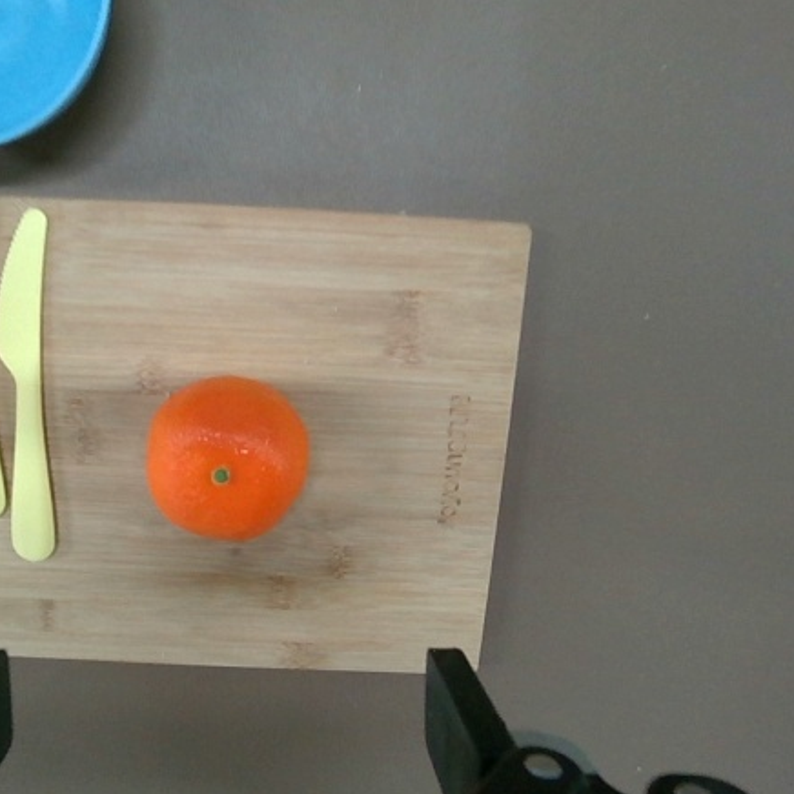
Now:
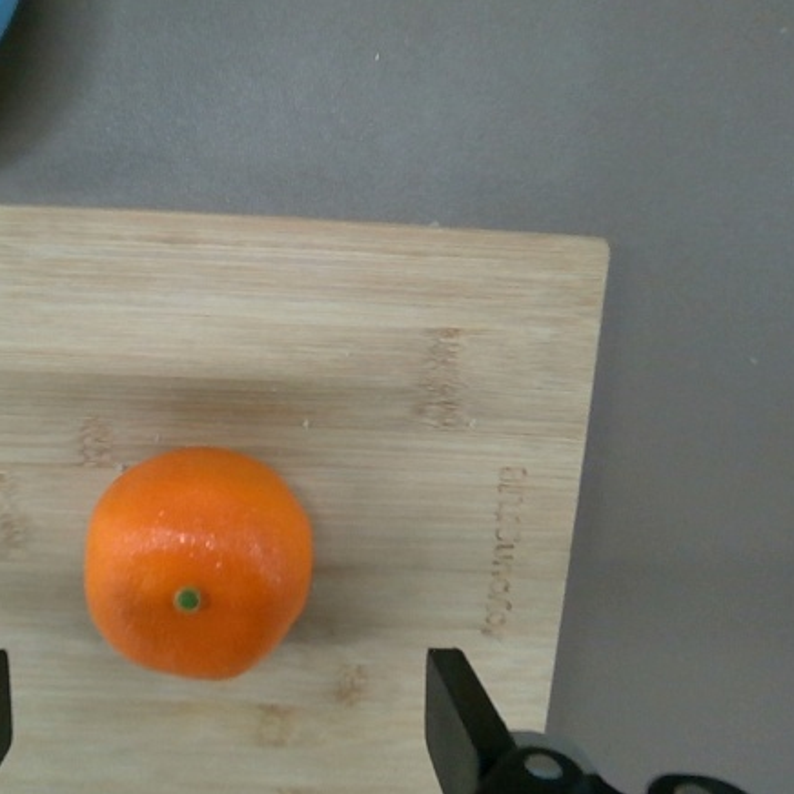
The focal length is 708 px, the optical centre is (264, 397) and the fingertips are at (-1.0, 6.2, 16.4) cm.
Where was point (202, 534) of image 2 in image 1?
[232, 432]
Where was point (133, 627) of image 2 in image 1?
[182, 495]
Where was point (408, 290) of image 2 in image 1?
[381, 262]
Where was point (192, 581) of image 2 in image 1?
[224, 463]
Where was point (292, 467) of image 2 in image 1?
[295, 393]
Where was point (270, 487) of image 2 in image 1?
[279, 405]
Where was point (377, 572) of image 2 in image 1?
[359, 475]
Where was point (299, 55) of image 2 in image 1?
[301, 87]
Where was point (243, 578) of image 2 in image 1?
[260, 463]
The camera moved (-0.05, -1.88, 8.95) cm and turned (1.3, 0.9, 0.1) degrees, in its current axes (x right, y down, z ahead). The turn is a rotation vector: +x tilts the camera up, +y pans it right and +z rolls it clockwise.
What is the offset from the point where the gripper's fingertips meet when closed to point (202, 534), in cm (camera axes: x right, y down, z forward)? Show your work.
Same point in image 1: (232, 432)
Lens distortion: small
With the camera's turn undone = (232, 432) rotated by (-1.3, -0.9, -0.1) degrees = (221, 448)
Shift in y = 448 - 534 = -86 px
Pixels from centre = 448 - 397 = 51 px
Depth = (focal length * move down - pixels from centre * move ahead) / shift = (708 * (-1.88) - 51 * 8.95) / (-86) = (-1331.04 - 456.45) / (-86) = -1787.49 / (-86) = 20.8 cm
Right of the camera = (x - centre x) * depth / focal length = (202 - 264) * 20.8 / 708 = -1.8 cm
Down from the camera = (y - centre y) * depth / focal length = (534 - 397) * 20.8 / 708 = 4.0 cm
Offset = (right, down, depth) - fingertips = (-1.8, 4.0, 20.8) - (-1.0, 6.2, 16.4) = (-0.8, -2.2, 4.4) cm
Is that point where the fingertips would close? no
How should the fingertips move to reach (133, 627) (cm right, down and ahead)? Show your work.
Same point in image 1: (182, 495)
Lens distortion: small
With the camera's turn undone = (182, 495) rotated by (-1.3, -0.9, -0.1) degrees = (171, 512)
Shift in y = 512 - 627 = -115 px
Pixels from centre = 512 - 397 = 115 px
Depth = (focal length * move down - pixels from centre * move ahead) / shift = (708 * (-1.88) - 115 * 8.95) / (-115) = (-1331.04 - 1029.25) / (-115) = -2360.29 / (-115) = 20.5 cm
Right of the camera = (x - centre x) * depth / focal length = (133 - 264) * 20.5 / 708 = -3.8 cm
Down from the camera = (y - centre y) * depth / focal length = (627 - 397) * 20.5 / 708 = 6.7 cm
Offset = (right, down, depth) - fingertips = (-3.8, 6.7, 20.5) - (-1.0, 6.2, 16.4) = (-2.8, 0.5, 4.1) cm
Is that point where the fingertips would close? no
